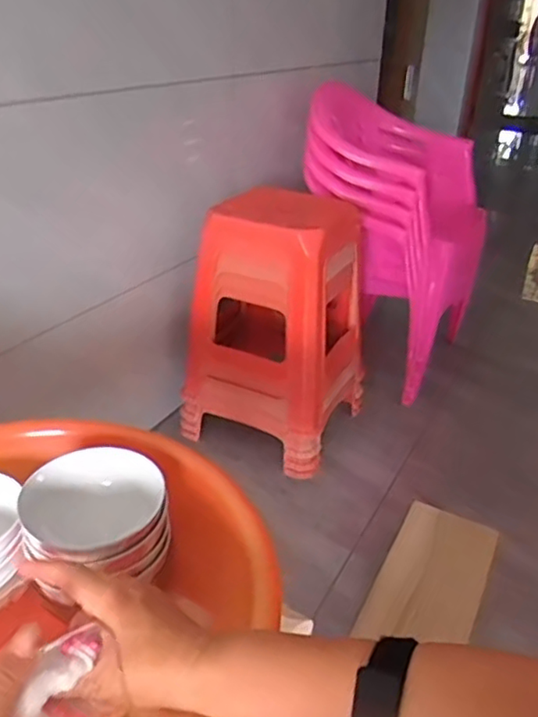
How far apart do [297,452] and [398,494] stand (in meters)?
0.242

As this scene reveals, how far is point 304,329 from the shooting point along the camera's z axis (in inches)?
51.78

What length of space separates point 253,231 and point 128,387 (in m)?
0.470

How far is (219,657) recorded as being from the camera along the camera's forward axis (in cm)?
35.1

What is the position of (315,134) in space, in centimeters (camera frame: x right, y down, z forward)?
(12.1, -58.1, 158.8)

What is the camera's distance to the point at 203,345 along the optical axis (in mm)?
1434

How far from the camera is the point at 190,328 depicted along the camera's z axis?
4.772 ft

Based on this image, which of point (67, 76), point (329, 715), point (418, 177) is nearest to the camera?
point (329, 715)

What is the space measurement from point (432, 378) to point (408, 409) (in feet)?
0.956

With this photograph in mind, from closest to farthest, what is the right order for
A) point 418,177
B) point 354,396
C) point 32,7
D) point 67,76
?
point 32,7
point 67,76
point 418,177
point 354,396

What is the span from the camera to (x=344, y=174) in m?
1.559

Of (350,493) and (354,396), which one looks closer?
(350,493)

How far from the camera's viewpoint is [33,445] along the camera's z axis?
0.582 meters

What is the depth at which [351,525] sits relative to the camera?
4.409ft

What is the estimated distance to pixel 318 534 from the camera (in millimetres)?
1310

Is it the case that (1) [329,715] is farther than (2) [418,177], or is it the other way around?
(2) [418,177]

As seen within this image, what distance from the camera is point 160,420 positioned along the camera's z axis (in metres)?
1.512

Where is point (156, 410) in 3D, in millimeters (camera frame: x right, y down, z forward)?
(-270, 125, 1495)

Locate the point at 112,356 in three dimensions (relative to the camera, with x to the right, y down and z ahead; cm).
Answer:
(-34.7, -0.6, 138.4)

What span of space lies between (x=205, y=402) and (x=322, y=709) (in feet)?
3.865

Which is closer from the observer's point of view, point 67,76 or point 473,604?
point 473,604

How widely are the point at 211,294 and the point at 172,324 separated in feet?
0.438

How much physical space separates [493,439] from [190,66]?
4.041ft
